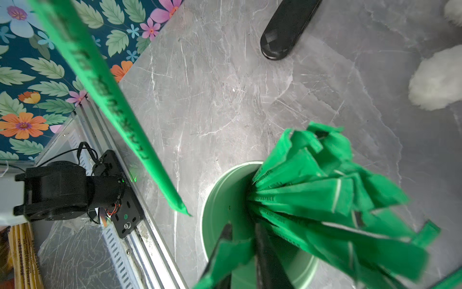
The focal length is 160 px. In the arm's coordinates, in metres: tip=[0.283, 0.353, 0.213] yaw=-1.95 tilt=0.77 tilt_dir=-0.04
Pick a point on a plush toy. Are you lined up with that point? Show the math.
Plush toy: at (426, 89)
Where the gripper would land if lowered vertically: (274, 201)
Gap right in the picture ≈ 0.202 m
Gap up in the picture ≈ 0.138 m
Picture right, in the arm's axes = (cos(yaw), sin(yaw)) = (cos(-1.95), sin(-1.95)) = (-0.370, -0.929)
Picture up, in the arm's axes = (-sin(yaw), cos(yaw)) = (0.929, -0.370)
Move = gap right · picture right + gap up · picture up = 0.202 · (-0.370, -0.929) + 0.138 · (0.929, -0.370) = (0.053, -0.239) m
Goal = tip + move = (0.283, 0.353) + (0.053, -0.239) = (0.336, 0.114) m
Distance to move = √(0.053² + (-0.239)²) = 0.245 m
Lined up (within 0.02 m)? 0.245 ≥ 0.02, so no
